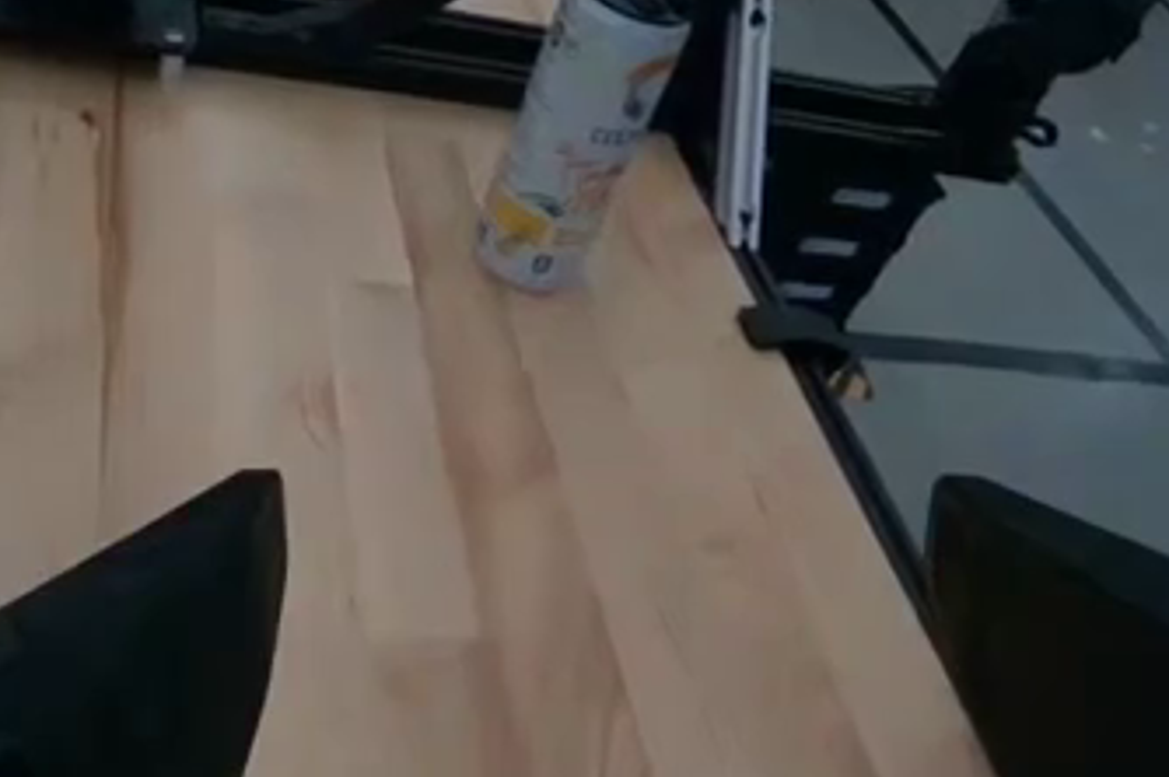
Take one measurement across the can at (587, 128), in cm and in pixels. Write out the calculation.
Physical size ≈ 5.4 cm
Edges: (525, 103), (635, 148)
Apparent size = √((635 - 525)² + (148 - 103)²) = 119 px
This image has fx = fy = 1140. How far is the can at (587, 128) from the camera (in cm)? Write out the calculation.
Distance from the camera = focal length × physical size / apparent size = 1140 × 5.4 / 119 = 51.7 cm
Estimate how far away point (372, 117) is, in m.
0.637
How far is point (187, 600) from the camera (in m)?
0.077
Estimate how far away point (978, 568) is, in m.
0.099
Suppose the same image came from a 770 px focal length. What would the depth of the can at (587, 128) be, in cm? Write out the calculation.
Distance from the camera = focal length × physical size / apparent size = 770 × 5.4 / 119 = 34.9 cm
